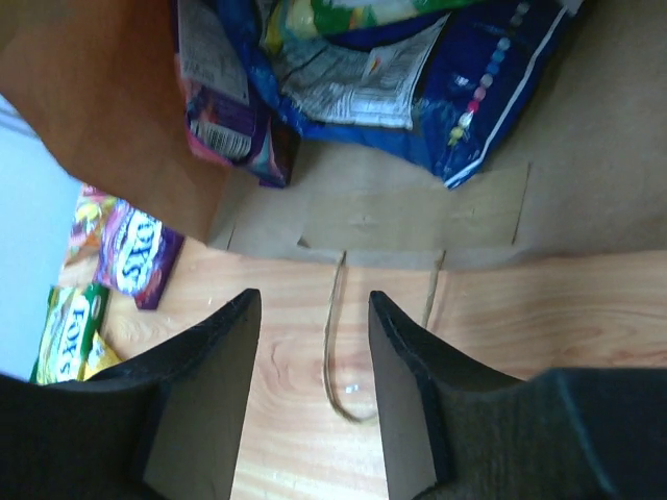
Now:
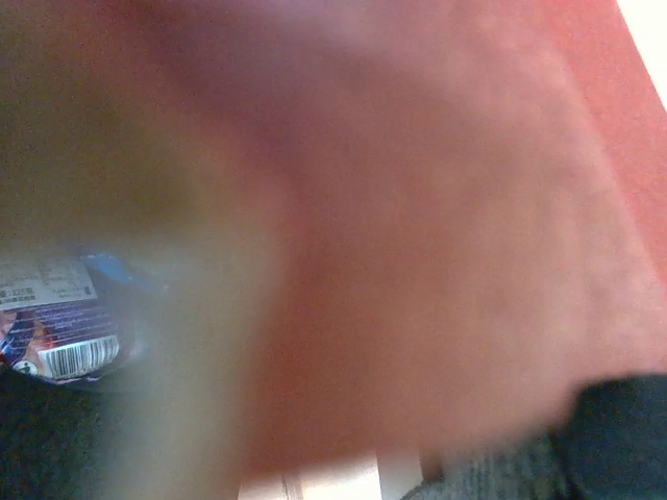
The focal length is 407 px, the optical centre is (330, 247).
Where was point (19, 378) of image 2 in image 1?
on the gripper
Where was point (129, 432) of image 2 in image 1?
on the gripper
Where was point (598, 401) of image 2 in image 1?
on the gripper
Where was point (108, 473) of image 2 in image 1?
on the gripper
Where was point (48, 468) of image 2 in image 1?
on the gripper
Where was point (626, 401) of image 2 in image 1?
on the gripper
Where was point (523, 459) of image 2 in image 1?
on the gripper
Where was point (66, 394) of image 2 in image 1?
on the gripper
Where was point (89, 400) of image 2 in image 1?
on the gripper
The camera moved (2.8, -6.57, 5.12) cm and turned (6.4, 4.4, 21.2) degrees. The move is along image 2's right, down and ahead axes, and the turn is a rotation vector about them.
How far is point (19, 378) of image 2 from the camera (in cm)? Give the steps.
In image 1: it moves with the camera, so can't triangulate
Depth by eye ≈ 3.6 cm
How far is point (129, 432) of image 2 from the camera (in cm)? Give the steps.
In image 1: it moves with the camera, so can't triangulate
Depth by eye ≈ 5.1 cm
